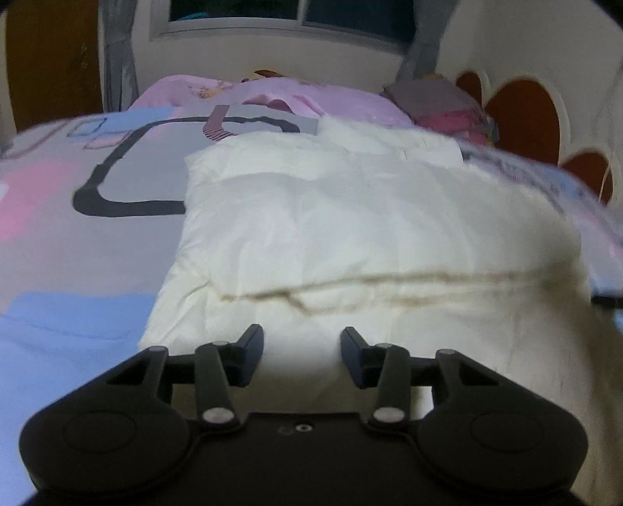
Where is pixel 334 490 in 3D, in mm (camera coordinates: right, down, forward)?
(5, 40, 41)

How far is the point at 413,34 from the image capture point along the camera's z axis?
55.23 inches

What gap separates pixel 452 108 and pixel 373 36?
2.507 feet

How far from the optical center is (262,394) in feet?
0.437

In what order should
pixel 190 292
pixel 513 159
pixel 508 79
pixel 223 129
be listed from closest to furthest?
pixel 190 292
pixel 223 129
pixel 513 159
pixel 508 79

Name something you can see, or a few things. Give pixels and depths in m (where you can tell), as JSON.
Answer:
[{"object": "cream padded garment", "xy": [351, 218], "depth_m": 0.185}, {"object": "pink blanket", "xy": [273, 93]}]

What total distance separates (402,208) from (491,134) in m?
1.543

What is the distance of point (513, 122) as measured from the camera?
1183 millimetres

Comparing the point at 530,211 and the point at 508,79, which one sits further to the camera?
the point at 508,79

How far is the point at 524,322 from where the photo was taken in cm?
17.7

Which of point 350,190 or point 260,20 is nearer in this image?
point 350,190

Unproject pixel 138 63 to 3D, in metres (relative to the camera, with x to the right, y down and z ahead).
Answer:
(-1.041, -1.228, 1.237)

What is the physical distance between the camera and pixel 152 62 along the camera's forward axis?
126.6 centimetres

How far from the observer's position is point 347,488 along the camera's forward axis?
0.134 feet

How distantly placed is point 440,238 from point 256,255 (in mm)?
125

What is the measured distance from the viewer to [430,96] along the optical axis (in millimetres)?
1304

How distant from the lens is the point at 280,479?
0.043m
